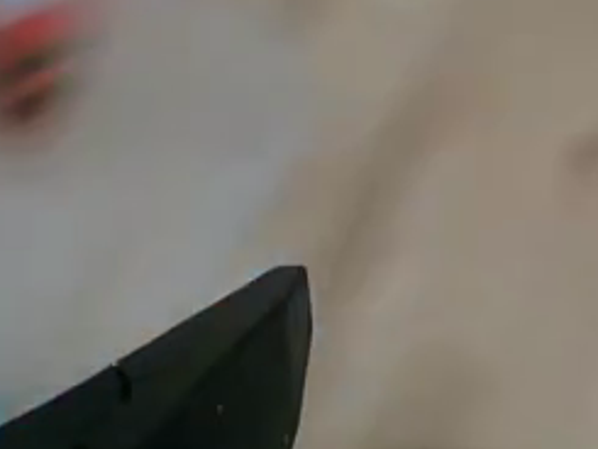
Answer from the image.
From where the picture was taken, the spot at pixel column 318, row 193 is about 320 millimetres away.
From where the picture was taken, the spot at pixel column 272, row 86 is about 323 millimetres away.
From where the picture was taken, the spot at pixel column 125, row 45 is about 311 millimetres away.
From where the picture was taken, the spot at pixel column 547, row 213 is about 346 millimetres away.
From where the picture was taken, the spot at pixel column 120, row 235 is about 298 millimetres away.
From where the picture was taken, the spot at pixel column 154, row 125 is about 308 millimetres away.
